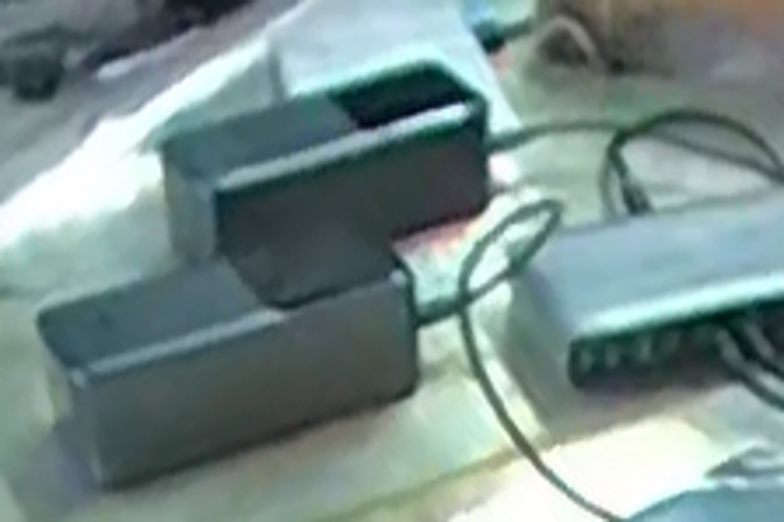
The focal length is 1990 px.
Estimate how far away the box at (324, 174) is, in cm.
76.5
